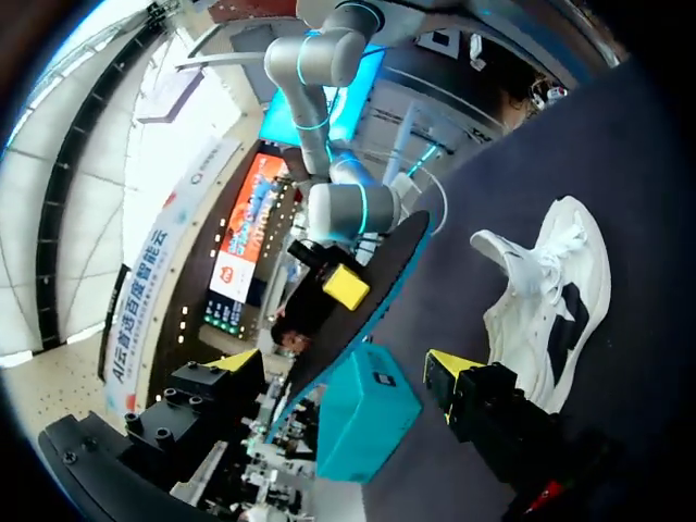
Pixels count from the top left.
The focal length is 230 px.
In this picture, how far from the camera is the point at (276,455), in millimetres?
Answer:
3952 mm
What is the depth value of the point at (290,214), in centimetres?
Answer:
589.3 cm
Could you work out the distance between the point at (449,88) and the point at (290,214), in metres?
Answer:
5.138 m
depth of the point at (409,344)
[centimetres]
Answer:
60.3 cm
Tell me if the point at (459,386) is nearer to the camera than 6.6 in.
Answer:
Yes
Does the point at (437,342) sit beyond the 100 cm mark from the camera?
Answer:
No
